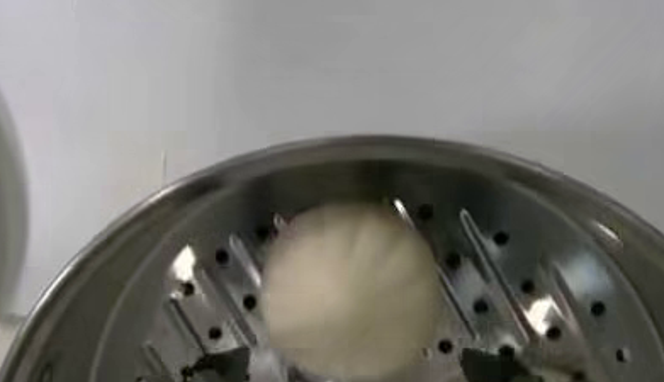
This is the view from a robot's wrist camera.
Compute the depth of point column 539, row 179 in camera coordinates. I need it in centimeters.
about 17.6 cm
How do point column 53, row 342 and point column 615, row 151 compare, which is closer to the camera?
point column 53, row 342
How far is point column 593, row 68 from where the picture was taken (centimeters)?
about 39.1 cm
Out of point column 197, row 211 and point column 250, row 22, which is closer in?
point column 197, row 211
What is the distance between the camera and point column 269, row 4 (centimeters)?
about 40.1 cm
Point column 197, row 211 is how far from point column 615, row 151 (centimeters)?
about 29.4 cm
Estimate the real-world distance between point column 53, row 342 and point column 593, row 68. I need it in centimeters.
about 36.6 cm
